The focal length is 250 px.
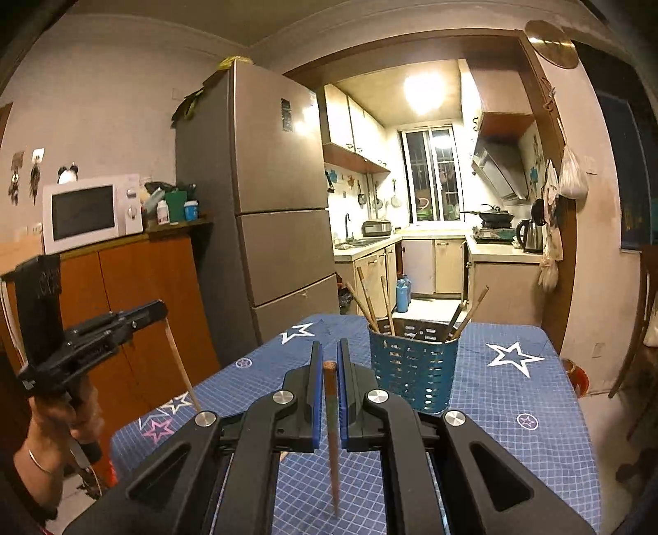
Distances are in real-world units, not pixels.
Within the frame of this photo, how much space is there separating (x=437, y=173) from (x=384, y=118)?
103.8 centimetres

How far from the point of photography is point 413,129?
2.945 m

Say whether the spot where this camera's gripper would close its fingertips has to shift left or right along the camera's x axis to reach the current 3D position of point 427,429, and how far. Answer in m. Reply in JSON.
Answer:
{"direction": "right", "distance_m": 0.031}

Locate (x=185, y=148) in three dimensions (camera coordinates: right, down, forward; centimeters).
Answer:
(-75.1, -69.4, 104.8)

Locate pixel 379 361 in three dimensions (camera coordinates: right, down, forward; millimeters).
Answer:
(86, 134, 402)

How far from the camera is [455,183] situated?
2963mm

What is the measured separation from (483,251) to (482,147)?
1.032 metres

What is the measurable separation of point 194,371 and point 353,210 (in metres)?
2.592

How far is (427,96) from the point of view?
2.039 metres

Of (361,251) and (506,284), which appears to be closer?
(506,284)

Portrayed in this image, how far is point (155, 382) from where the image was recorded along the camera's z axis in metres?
0.779

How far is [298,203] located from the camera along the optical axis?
43.44 inches

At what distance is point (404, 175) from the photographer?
10.450 feet

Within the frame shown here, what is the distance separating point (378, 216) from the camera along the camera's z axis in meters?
3.454

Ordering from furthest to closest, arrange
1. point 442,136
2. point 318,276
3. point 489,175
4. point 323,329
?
point 442,136 > point 489,175 > point 318,276 > point 323,329

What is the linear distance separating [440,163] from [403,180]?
0.593m

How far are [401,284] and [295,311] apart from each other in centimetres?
188.9

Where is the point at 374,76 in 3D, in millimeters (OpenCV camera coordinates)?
(425, -1843, 1713)

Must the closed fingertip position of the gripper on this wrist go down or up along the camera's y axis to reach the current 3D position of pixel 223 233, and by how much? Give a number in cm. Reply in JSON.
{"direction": "up", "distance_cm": 22.6}

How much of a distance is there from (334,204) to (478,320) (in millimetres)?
1845

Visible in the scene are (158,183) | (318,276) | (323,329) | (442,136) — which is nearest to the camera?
(323,329)

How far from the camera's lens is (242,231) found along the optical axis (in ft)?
2.875

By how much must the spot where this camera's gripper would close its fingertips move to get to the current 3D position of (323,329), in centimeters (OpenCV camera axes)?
(-1.5, 11.6, 65.5)

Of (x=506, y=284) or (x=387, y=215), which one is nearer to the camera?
(x=506, y=284)

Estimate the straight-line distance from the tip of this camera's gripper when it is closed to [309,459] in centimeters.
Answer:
28.6

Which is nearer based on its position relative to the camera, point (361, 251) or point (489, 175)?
point (361, 251)

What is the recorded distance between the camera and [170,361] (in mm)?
848
